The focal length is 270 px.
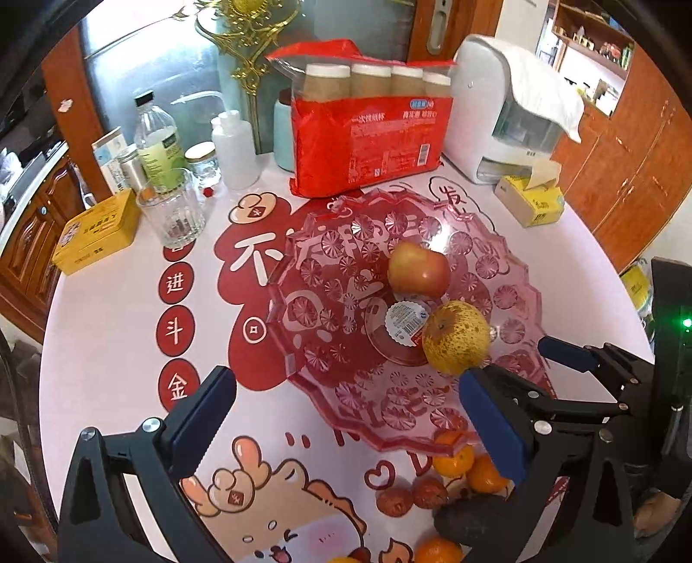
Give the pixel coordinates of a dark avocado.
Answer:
(472,522)

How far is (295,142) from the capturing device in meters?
0.30

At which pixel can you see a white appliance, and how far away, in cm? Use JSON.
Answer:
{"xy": [506, 126], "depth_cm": 32.4}

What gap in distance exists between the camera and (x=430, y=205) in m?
0.29

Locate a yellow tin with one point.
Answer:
(97, 232)

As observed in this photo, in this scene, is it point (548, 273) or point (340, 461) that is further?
point (548, 273)

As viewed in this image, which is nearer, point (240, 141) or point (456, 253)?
point (456, 253)

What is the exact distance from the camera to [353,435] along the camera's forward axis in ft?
0.73

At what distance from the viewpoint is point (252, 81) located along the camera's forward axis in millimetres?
342

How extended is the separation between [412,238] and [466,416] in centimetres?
20.9

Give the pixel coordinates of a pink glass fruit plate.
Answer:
(510, 277)

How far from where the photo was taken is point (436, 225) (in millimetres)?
302

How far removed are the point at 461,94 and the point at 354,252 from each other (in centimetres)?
37.3

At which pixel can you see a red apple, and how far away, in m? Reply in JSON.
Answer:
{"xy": [418, 270], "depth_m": 0.253}

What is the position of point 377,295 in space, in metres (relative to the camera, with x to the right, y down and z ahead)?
(0.038, 0.002, 0.300)

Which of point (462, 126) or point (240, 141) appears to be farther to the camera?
point (462, 126)

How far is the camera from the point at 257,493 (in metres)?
0.18

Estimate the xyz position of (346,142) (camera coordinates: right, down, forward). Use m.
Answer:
(0.002, -0.198, 0.309)

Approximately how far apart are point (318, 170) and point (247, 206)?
0.12 m

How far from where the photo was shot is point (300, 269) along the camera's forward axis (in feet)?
0.81

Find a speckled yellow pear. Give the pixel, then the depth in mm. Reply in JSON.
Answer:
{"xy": [456, 338], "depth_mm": 212}

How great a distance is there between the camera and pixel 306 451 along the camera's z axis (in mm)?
211

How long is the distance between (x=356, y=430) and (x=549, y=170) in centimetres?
53.1
